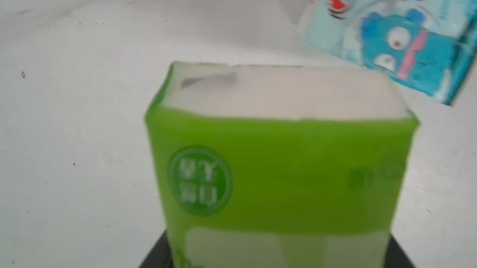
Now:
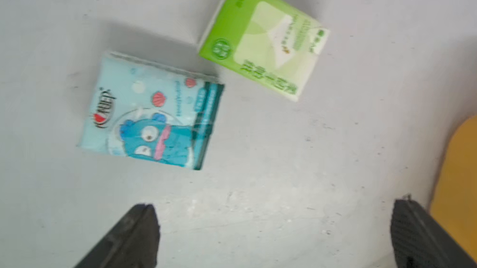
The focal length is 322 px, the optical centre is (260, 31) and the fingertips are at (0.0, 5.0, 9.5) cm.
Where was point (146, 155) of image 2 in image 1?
[388, 70]
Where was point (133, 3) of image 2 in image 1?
out of view
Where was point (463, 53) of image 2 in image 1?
out of view
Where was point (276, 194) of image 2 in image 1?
out of view
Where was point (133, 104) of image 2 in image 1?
out of view
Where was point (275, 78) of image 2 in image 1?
out of view
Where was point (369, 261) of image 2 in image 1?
out of view
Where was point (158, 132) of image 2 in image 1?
[411, 39]
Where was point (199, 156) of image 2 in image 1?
[455, 85]
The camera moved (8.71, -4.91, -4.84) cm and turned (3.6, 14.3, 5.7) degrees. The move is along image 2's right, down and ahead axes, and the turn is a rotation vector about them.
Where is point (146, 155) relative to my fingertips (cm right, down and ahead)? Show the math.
In image 1: (388, 70)
Lens distortion: small
Without the rotation = (388, 70) rotated by (-3.6, -14.3, -5.7) degrees = (306, 79)
Disparity in x = 306 - 146 = 160 px
Pixels from centre = 306 - 260 = 46 px
Depth = (focal length · move right - pixels from centre · move ahead) / disparity = (322 · 8.71 - 46 · (-4.84)) / 160 = (2804.62 - (-222.64)) / 160 = 3027.26 / 160 = 18.9 cm
Right of the camera ≈ -6.7 cm
Down from the camera ≈ 6.9 cm
From the fingertips = (right, down, depth) - fingertips = (-6.7, 6.9, 18.9) - (0.0, 5.0, 9.5) = (-6.7, 1.9, 9.4) cm
Would the fingertips close on that exact spot? no
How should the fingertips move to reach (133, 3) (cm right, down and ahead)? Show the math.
In image 1: out of view, so can't triangulate
Depth by eye ≈ 20.3 cm
Right of the camera ≈ -8.0 cm
Down from the camera ≈ -1.6 cm
From the fingertips = (right, down, depth) - fingertips = (-8.0, -1.6, 20.3) - (0.0, 5.0, 9.5) = (-8.0, -6.6, 10.8) cm
Would the fingertips close on that exact spot? no
